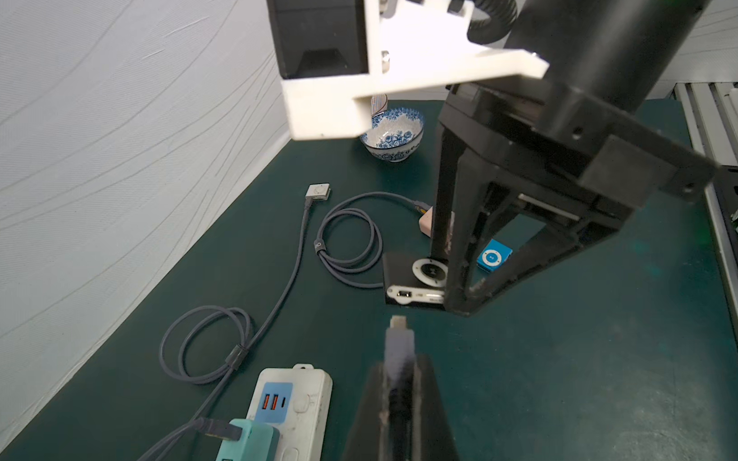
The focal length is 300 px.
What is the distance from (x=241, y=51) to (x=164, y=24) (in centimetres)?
14.0

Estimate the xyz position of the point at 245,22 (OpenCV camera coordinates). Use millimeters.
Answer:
(-244, -389, 593)

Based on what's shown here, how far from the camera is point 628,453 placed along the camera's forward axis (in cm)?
24.6

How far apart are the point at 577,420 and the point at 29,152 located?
66.5 cm

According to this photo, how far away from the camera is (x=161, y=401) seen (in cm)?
39.9

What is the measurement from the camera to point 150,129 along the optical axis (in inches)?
19.55

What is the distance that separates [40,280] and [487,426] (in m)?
0.571

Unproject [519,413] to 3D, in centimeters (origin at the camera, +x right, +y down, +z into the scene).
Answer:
(14.0, 15.8, 28.3)

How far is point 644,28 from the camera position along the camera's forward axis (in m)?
0.081

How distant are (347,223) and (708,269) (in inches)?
17.42

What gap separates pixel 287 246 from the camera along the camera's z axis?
502 mm

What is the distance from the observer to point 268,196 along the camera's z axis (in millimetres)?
599

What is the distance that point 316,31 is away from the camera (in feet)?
0.280

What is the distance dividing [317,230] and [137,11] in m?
0.402

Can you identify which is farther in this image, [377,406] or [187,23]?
[187,23]

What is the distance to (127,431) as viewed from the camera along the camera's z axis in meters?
0.389

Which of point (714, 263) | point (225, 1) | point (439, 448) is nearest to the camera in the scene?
point (439, 448)

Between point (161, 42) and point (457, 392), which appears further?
point (161, 42)

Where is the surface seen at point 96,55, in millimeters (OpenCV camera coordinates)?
(-373, -226, 422)

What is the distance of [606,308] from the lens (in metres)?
0.312

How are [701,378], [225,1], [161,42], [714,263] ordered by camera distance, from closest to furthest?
[701,378] → [714,263] → [161,42] → [225,1]

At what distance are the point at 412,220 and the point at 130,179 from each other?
0.443 meters

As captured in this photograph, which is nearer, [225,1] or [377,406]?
[377,406]
